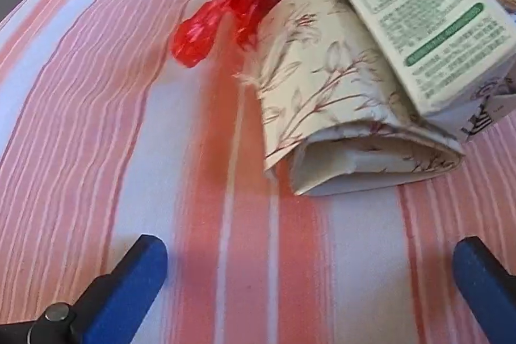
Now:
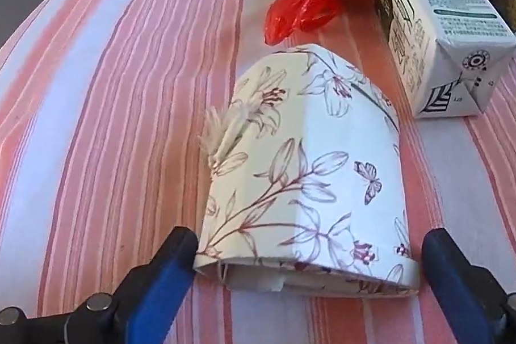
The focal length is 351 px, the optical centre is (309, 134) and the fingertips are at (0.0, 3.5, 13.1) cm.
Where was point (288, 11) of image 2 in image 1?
[193, 29]
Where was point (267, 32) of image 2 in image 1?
[175, 52]
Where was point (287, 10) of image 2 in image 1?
[192, 28]
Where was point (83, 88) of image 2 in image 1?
[19, 105]
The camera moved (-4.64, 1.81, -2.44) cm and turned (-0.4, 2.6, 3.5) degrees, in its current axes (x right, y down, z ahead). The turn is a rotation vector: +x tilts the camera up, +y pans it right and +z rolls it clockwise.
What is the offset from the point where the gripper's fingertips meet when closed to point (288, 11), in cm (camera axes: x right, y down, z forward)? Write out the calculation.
In image 1: (193, 29)
Lens distortion: large, but it has little effect on this depth
Without the rotation = (193, 29) rotated by (0.4, -2.6, -3.5) degrees = (168, 32)
Parallax in x = 168 - 288 = -120 px
Pixels from centre = 168 - 309 = -141 px
Depth = (focal length * move right - pixels from centre * move ahead) / parallax = (351 * (-4.64) - (-141) * (-2.44)) / (-120) = (-1628.64 - 344.04) / (-120) = -1972.68 / (-120) = 16.4 cm
Right of the camera ~ -1.1 cm
Down from the camera ~ -6.0 cm
From the fingertips = (right, down, depth) - fingertips = (-1.1, -6.0, 16.4) - (0.0, 3.5, 13.1) = (-1.1, -9.5, 3.3) cm
Between the fingers? no
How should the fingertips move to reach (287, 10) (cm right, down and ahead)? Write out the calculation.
In image 1: (192, 28)
Lens distortion: large, but it has little effect on this depth
Without the rotation = (192, 28) rotated by (0.4, -2.6, -3.5) degrees = (167, 31)
Parallax in x = 167 - 287 = -120 px
Pixels from centre = 167 - 309 = -142 px
Depth = (focal length * move right - pixels from centre * move ahead) / parallax = (351 * (-4.64) - (-142) * (-2.44)) / (-120) = (-1628.64 - 346.48) / (-120) = -1975.12 / (-120) = 16.5 cm
Right of the camera ~ -1.1 cm
Down from the camera ~ -6.1 cm
From the fingertips = (right, down, depth) - fingertips = (-1.1, -6.1, 16.5) - (0.0, 3.5, 13.1) = (-1.1, -9.6, 3.4) cm
Between the fingers? no
